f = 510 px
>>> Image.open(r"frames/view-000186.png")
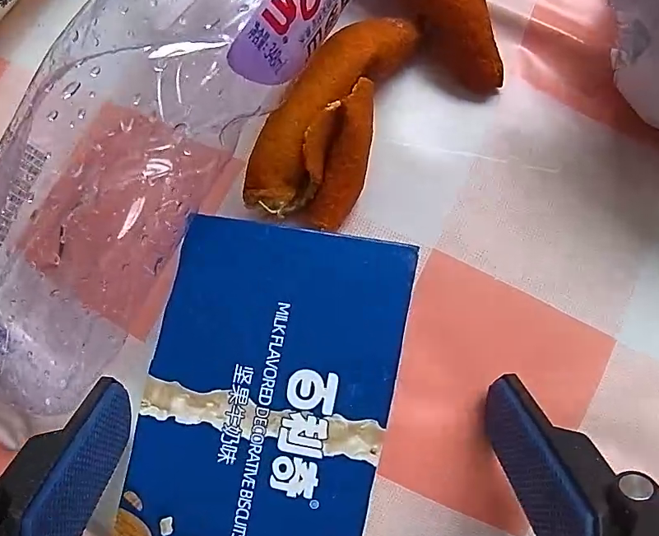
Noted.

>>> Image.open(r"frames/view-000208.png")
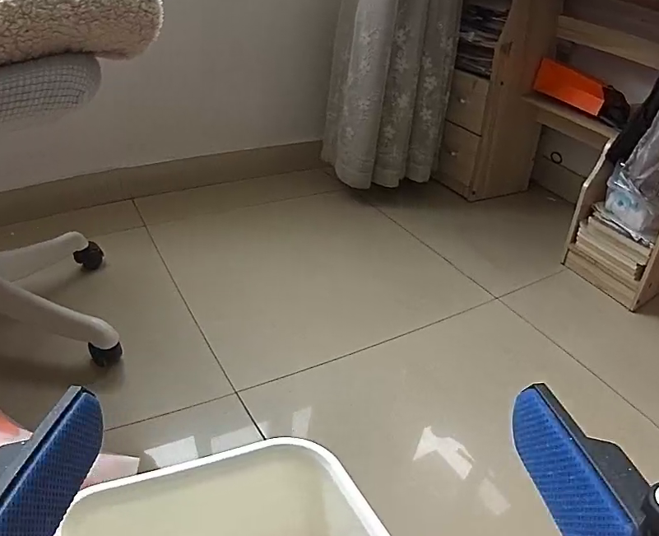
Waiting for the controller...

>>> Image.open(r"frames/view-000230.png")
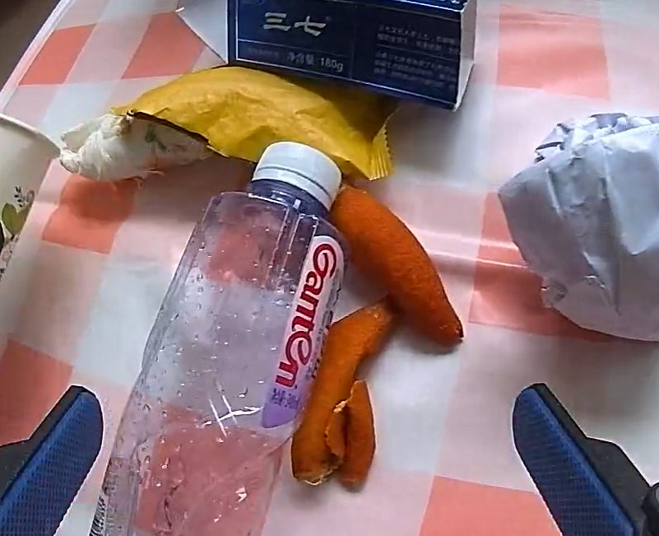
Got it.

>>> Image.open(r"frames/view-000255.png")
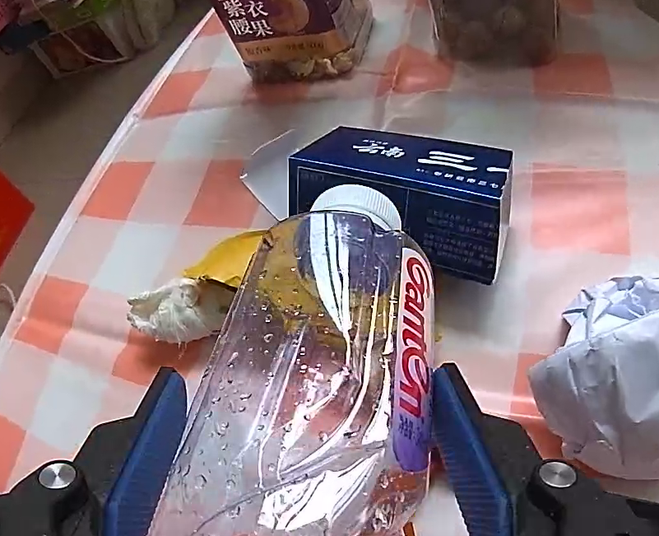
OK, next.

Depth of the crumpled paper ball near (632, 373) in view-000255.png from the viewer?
Approximately 14.1 cm.
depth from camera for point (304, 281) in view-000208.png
It's roughly 105.9 cm from the lens.
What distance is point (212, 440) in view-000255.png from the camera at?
The depth is 10.5 cm.
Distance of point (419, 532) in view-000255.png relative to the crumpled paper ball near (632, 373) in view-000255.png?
I'd say 11.1 cm.
